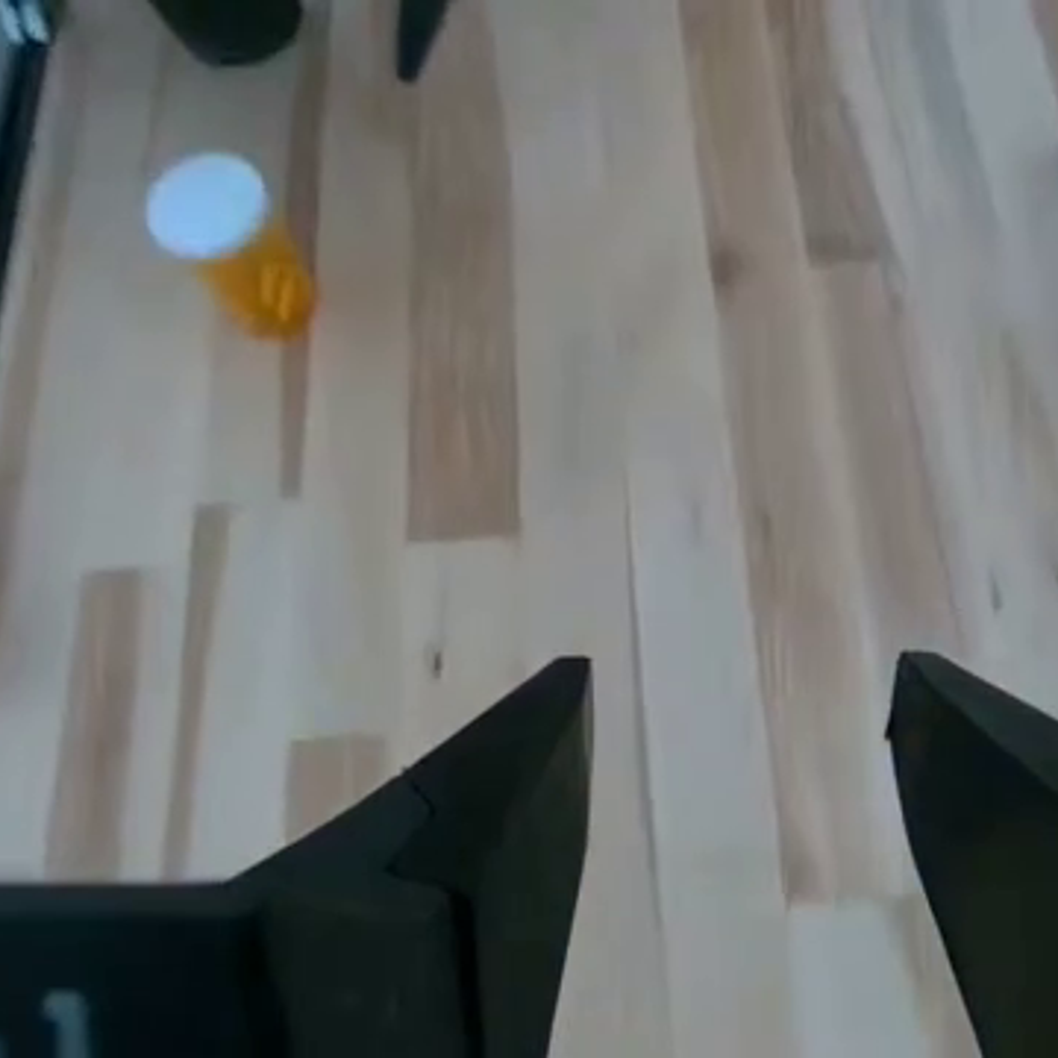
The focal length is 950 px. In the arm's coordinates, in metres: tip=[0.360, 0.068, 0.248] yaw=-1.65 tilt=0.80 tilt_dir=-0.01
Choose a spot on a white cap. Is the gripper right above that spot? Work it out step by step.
White cap: pixel (210, 204)
Where the gripper would land: (735, 879)
Error right in the image ≈ -0.195 m
Error up in the image ≈ 0.236 m
Image right, in the arm's axes = (cos(yaw), sin(yaw)) = (cos(-1.65), sin(-1.65)) = (-0.079, -0.997)
Image up, in the arm's axes = (-sin(yaw), cos(yaw)) = (0.997, -0.079)
Move = error right * image right + error up * image up = -0.195 * (-0.079, -0.997) + 0.236 * (0.997, -0.079) = (0.251, 0.176) m
Goal = tip + move = (0.360, 0.068) + (0.251, 0.176) = (0.611, 0.244) m
Length of the move = sqrt(0.251^2 + 0.176^2) = 0.307 m
Lined up (within 0.02 m)? 0.307 >= 0.02, so no
